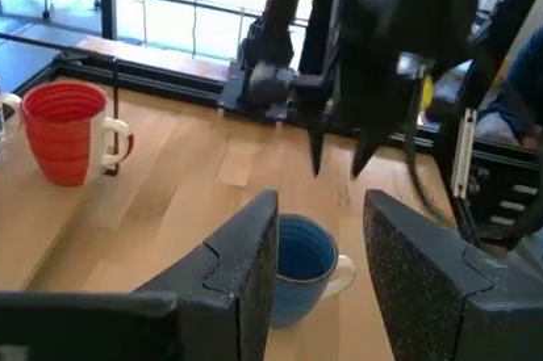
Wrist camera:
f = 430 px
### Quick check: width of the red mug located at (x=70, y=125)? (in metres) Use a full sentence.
The red mug located at (x=70, y=125) is approximately 0.098 m in width.

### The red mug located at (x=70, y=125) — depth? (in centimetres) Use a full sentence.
The camera is separated from the red mug located at (x=70, y=125) by 45.0 cm.

